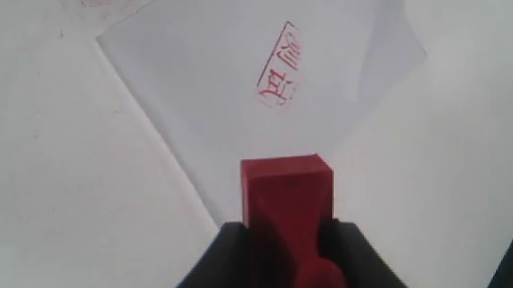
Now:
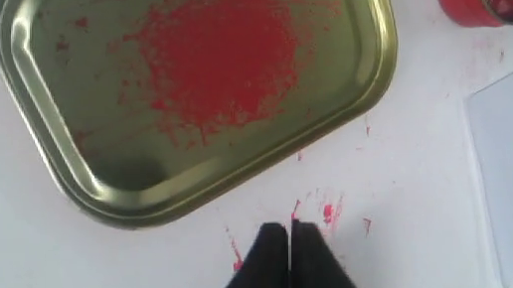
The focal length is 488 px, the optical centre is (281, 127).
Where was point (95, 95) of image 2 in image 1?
out of view
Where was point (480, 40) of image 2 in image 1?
out of view
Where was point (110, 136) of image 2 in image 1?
out of view
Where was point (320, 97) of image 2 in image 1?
out of view
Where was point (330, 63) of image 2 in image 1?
out of view
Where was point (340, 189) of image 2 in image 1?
out of view
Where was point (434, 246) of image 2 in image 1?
[105, 235]
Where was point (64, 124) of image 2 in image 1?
out of view
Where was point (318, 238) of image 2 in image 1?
on the gripper
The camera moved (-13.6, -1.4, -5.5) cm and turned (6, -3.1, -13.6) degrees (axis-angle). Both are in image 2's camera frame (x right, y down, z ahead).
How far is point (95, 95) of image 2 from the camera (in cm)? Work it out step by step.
Match in image 1: out of view, so can't triangulate
Depth by eye: about 14.9 cm
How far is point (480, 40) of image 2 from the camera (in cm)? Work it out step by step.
Match in image 1: out of view, so can't triangulate
Depth by eye: about 23.9 cm
